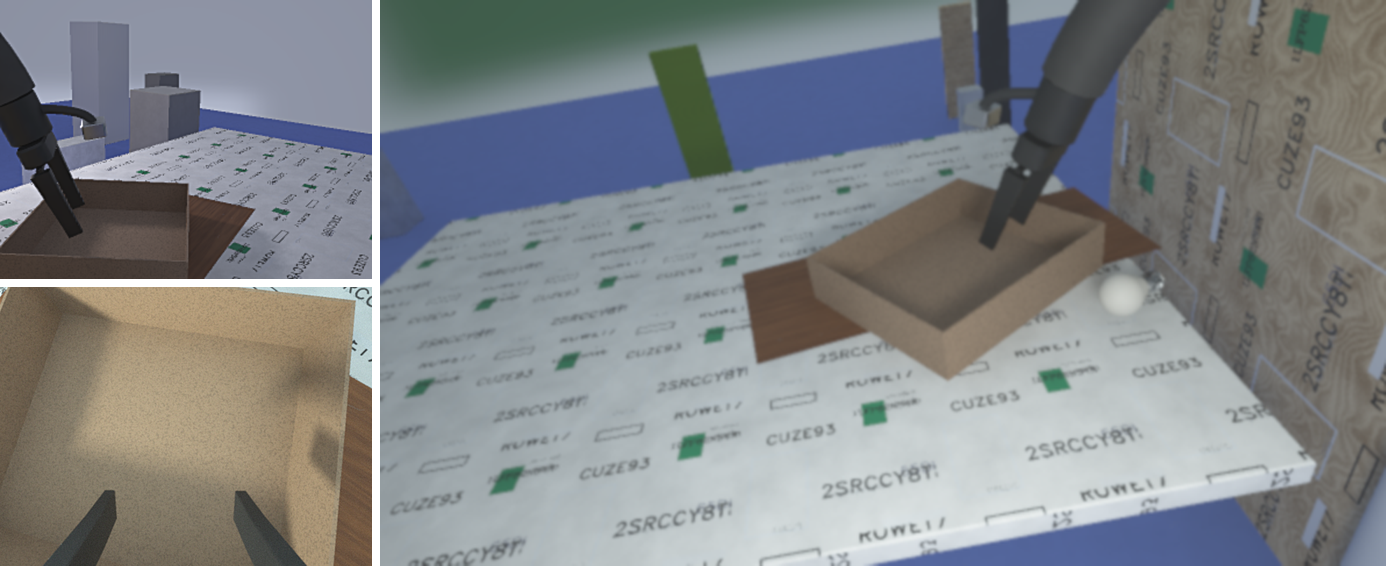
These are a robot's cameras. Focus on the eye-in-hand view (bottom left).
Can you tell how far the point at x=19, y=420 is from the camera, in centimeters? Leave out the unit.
22.1
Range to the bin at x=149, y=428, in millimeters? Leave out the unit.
222
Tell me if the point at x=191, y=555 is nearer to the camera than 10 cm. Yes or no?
No.
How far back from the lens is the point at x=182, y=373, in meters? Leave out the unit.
0.231
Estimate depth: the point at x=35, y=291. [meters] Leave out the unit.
0.204
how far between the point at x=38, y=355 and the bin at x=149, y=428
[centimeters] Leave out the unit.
16.5
